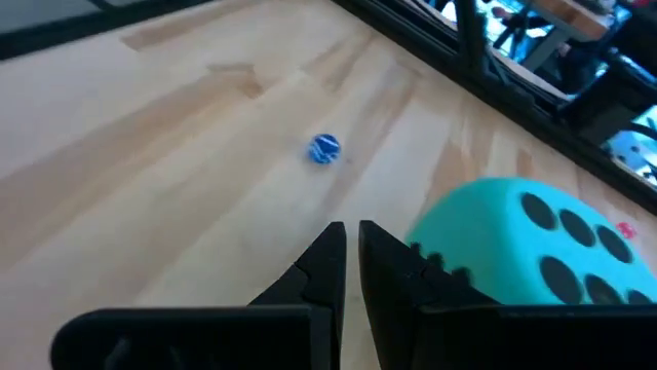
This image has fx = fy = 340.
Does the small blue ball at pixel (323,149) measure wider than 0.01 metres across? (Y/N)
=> Y
